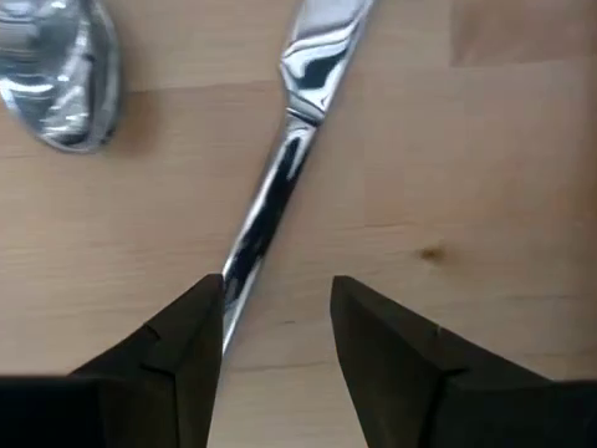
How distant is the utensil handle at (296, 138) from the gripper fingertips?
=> Roughly 5.0 cm.
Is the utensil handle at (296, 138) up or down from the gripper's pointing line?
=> Up.
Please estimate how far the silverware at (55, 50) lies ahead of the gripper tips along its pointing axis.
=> Roughly 2.8 cm.
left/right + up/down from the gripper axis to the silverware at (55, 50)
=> 6.3 cm to the left, 6.2 cm up.
